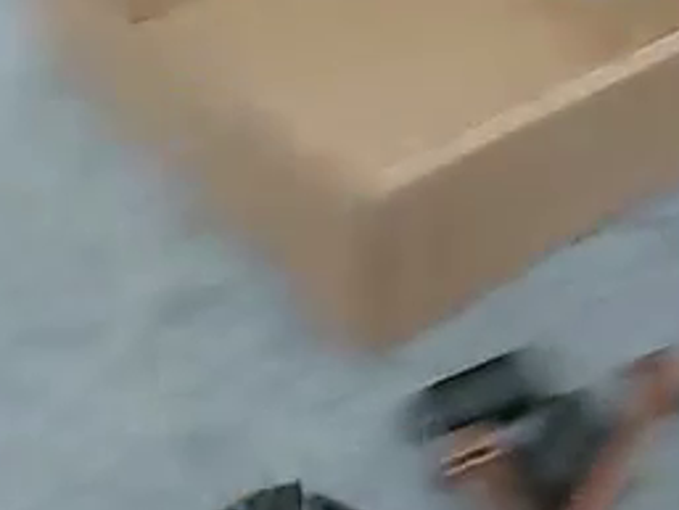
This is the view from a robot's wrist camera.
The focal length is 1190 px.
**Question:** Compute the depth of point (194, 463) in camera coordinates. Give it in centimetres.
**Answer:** Depth: 31.6 cm.

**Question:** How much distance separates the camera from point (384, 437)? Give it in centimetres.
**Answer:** 32.7 cm from the camera.

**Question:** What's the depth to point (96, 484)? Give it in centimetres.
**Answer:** The camera is 30.9 cm from point (96, 484).

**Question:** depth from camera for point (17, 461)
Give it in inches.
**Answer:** 12.3 in or so.

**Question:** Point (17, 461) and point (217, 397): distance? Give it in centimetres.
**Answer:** I get 5.6 cm.

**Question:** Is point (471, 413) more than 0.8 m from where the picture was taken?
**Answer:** No

